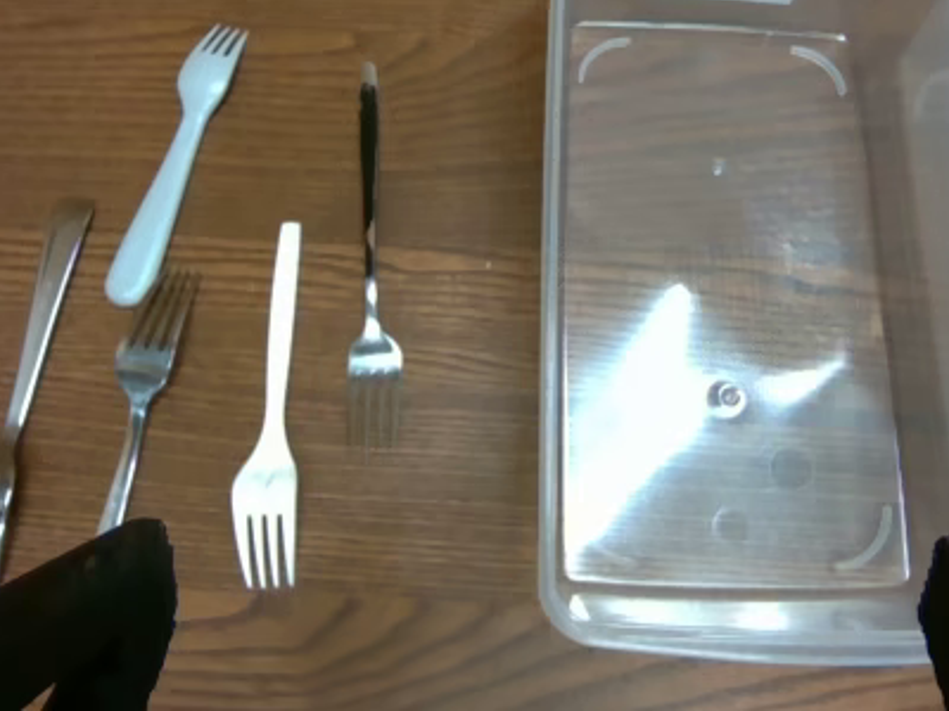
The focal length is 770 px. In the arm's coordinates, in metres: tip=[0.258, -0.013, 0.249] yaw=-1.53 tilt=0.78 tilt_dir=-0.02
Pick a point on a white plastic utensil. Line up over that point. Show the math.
White plastic utensil: pixel (209, 62)
Spot straight below the gripper: (512, 547)
Gap right in the picture ≈ -0.164 m
Gap up in the picture ≈ 0.235 m
Picture right, in the arm's axes = (cos(yaw), sin(yaw)) = (cos(-1.53), sin(-1.53)) = (0.041, -0.999)
Picture up, in the arm's axes = (-sin(yaw), cos(yaw)) = (0.999, 0.041)
Move = gap right × picture right + gap up × picture up = -0.164 × (0.041, -0.999) + 0.235 × (0.999, 0.041) = (0.228, 0.173) m
Target = tip + move = (0.258, -0.013) + (0.228, 0.173) = (0.486, 0.160) m
Distance to move = √(0.228² + 0.173²) = 0.286 m
Lined up to begin with (within 0.02 m)? 0.286 ≥ 0.02, so no
